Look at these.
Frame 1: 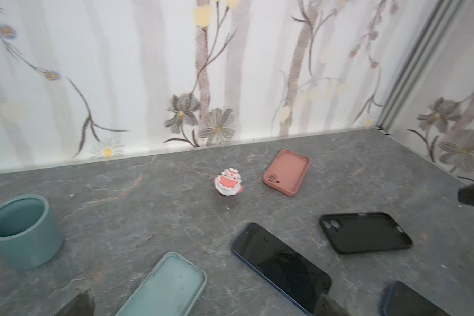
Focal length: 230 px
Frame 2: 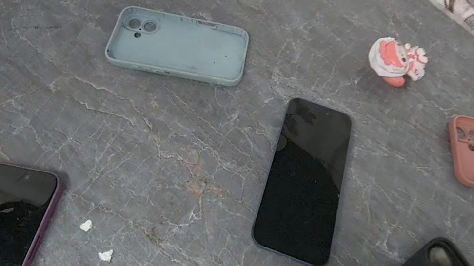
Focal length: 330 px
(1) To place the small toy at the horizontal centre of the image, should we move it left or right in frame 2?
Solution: left
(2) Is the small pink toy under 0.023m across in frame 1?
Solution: no
